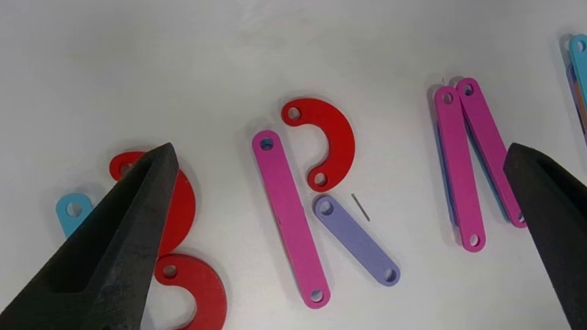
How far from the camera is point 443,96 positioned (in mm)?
319

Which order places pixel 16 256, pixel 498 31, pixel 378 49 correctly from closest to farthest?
pixel 16 256 → pixel 378 49 → pixel 498 31

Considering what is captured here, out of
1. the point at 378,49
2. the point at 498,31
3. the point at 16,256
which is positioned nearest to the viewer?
the point at 16,256

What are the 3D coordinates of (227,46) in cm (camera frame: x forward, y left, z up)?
(29.9, 4.5, 8.2)

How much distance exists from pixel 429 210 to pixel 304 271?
110 millimetres

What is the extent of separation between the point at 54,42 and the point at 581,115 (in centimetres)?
41.1

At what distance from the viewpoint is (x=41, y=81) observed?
0.276 metres

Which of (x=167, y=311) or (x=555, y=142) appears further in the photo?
(x=555, y=142)

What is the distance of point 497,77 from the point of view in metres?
0.342

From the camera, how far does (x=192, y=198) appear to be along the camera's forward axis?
285 millimetres

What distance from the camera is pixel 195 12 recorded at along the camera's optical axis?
29.5 cm

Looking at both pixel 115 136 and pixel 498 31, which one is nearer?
pixel 115 136

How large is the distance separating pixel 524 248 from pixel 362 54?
210 mm

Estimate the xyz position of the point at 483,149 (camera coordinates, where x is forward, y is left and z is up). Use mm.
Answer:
(325, -149, 12)

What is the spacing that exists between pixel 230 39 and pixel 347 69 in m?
0.087

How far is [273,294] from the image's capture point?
0.989ft

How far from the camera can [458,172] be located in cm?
32.1

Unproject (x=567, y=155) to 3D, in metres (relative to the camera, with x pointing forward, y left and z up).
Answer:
(0.355, -0.237, 0.009)

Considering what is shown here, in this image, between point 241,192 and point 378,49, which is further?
point 378,49

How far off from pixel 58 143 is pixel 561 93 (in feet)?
1.283

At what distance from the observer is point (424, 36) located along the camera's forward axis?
329 millimetres

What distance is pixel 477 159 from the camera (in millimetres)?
335

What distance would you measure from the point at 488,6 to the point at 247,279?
0.288 metres
